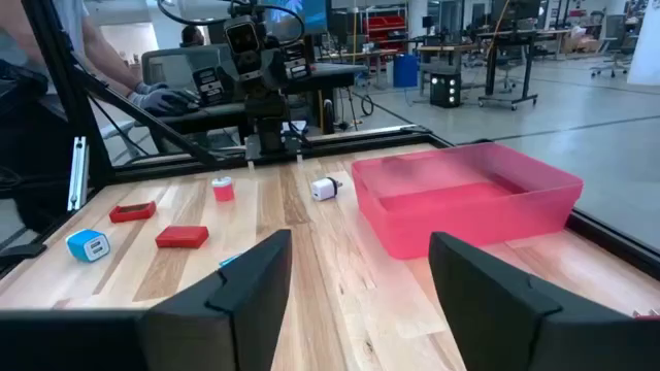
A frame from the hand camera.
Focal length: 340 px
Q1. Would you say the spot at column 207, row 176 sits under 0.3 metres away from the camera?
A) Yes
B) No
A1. B)

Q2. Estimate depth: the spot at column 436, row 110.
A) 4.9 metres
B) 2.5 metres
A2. A)

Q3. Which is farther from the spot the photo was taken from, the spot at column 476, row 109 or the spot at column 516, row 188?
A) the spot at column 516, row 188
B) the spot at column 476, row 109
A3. B)

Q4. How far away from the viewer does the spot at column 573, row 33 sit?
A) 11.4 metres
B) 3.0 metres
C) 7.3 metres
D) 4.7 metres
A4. D)

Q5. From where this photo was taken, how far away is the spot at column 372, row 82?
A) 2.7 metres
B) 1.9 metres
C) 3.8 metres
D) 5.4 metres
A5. D)

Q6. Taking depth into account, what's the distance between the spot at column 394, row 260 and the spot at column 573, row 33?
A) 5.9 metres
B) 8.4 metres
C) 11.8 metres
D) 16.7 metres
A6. A)

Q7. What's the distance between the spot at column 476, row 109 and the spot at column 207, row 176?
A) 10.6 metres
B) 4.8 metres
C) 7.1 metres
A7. B)

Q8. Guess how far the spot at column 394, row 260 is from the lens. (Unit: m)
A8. 0.4 metres

